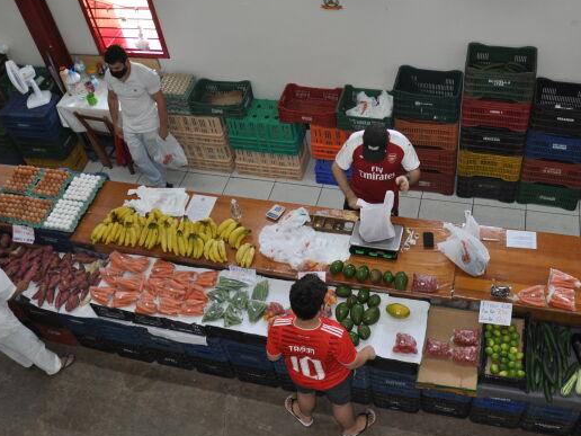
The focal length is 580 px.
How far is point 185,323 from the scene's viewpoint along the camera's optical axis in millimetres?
5189

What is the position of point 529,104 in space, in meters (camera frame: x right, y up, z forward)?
(2.47, 1.17, 5.92)

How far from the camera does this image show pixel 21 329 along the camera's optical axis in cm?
566

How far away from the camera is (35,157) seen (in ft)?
26.9

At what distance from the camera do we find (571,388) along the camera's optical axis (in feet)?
14.8

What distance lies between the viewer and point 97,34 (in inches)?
302

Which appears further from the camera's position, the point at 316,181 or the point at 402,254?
the point at 316,181

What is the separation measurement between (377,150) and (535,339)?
202 cm

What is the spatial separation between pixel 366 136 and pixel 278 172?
3057 mm

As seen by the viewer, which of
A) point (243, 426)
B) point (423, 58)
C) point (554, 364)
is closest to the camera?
point (554, 364)

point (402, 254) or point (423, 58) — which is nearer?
point (402, 254)

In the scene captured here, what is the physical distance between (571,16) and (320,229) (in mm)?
3306

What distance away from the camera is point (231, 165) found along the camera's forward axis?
7.95 metres

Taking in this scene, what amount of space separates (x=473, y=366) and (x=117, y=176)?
5.52m

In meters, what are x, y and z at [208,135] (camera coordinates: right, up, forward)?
(-1.06, 1.07, 7.63)

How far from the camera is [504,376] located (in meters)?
4.56

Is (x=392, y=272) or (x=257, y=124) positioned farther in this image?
(x=257, y=124)

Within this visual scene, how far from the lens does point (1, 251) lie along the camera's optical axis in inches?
244

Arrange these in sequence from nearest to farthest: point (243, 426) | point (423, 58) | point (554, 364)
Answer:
point (554, 364) < point (243, 426) < point (423, 58)

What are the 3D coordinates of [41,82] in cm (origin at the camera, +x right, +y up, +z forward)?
(-337, 183, 797)

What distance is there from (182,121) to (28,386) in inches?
141

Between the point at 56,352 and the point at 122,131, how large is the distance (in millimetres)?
2661

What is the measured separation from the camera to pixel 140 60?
776cm
